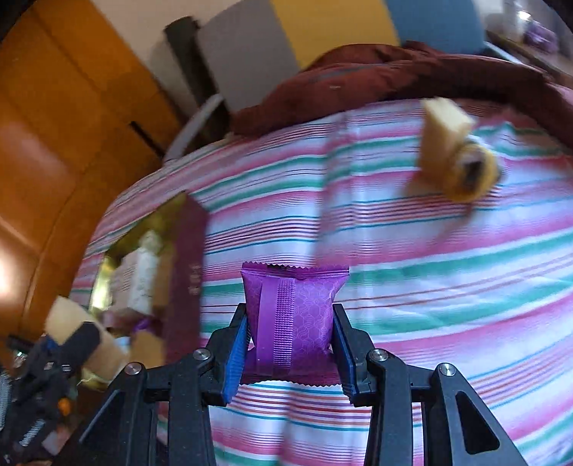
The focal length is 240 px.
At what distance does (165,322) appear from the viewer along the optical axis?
0.601ft

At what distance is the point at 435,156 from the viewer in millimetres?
188

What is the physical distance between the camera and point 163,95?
1.10m

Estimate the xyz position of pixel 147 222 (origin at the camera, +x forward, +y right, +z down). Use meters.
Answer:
(0.348, -0.234, -0.022)

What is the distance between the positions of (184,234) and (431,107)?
0.995ft

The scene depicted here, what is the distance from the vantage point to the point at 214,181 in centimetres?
38.5

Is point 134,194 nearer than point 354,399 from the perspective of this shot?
No

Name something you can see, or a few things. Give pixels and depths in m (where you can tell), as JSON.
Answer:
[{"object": "striped bedspread", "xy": [462, 267], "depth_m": 0.157}, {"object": "purple foil packet", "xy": [294, 317], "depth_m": 0.099}, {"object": "sponge", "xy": [65, 317]}, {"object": "box", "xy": [183, 256], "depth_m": 0.246}]

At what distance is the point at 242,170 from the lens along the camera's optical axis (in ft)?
1.18

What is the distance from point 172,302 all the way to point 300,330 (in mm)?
160

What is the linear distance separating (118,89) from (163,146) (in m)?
0.46

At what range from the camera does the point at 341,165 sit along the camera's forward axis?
27.8 cm

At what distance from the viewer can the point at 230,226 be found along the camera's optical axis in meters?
0.30

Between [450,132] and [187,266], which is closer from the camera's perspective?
[450,132]

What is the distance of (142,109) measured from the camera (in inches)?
38.54

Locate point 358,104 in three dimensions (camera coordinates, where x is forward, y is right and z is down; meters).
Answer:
(0.326, 0.114, -0.209)

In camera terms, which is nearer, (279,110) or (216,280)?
(216,280)

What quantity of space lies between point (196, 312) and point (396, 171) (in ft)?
0.89
